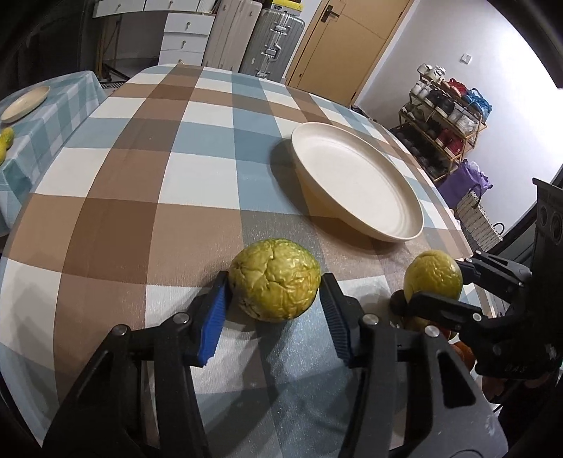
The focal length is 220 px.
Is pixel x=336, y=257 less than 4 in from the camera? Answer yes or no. No.
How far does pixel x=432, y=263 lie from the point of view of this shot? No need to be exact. Close to 13 cm.
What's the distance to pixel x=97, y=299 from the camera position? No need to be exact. That's 9 cm.
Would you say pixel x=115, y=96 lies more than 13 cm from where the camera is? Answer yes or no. Yes.
